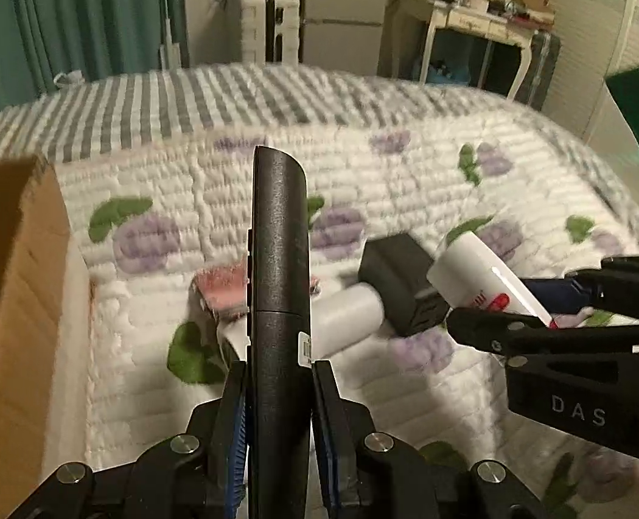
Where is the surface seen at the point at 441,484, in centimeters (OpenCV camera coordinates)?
(2.8, 4.9, 6.9)

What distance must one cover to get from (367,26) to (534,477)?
185.1cm

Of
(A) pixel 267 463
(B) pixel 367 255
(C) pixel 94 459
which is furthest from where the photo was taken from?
(B) pixel 367 255

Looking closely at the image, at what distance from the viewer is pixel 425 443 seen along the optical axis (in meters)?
0.197

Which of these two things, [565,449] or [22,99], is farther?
[22,99]

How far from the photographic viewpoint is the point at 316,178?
29.3 centimetres

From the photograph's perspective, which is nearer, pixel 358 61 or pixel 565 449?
pixel 565 449

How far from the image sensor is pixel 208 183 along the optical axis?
264mm

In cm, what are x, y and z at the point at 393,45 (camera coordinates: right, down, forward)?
(45.0, -121.6, 186.4)

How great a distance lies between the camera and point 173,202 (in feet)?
0.834

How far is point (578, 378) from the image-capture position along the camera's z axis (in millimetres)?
90

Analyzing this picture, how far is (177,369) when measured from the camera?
201mm

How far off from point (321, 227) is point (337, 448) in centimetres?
22.2

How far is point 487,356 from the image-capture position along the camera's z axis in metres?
0.245

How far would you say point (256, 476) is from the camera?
9.5 cm

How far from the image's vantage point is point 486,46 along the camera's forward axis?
1.957 meters

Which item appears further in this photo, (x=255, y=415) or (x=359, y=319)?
(x=359, y=319)

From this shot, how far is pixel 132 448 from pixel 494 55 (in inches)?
103.03

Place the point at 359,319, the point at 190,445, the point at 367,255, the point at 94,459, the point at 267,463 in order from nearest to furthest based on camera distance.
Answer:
the point at 190,445
the point at 267,463
the point at 94,459
the point at 359,319
the point at 367,255

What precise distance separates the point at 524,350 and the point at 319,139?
0.238 metres

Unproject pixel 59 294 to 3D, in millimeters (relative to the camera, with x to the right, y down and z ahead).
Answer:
(-125, 16, 150)

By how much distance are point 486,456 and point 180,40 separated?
2.154 m

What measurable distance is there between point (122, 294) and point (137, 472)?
19.0 cm
